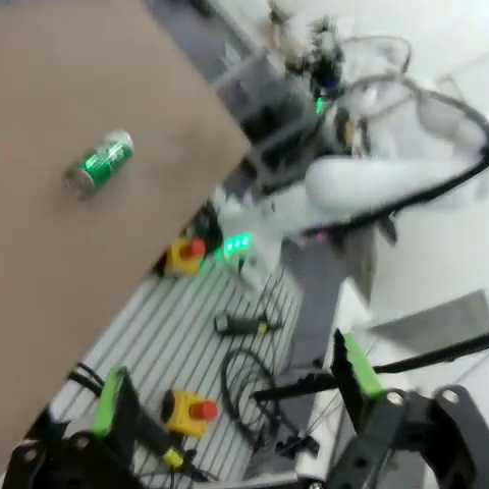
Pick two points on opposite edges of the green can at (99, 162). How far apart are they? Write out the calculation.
Physical span: about 4.6 cm
Edge pixels: (90, 152), (111, 175)
Span in the image = sqrt((111 - 90)^2 + (175 - 152)^2) = 31 px
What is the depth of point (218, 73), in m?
2.929
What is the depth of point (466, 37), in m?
2.256
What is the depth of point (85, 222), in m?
0.524
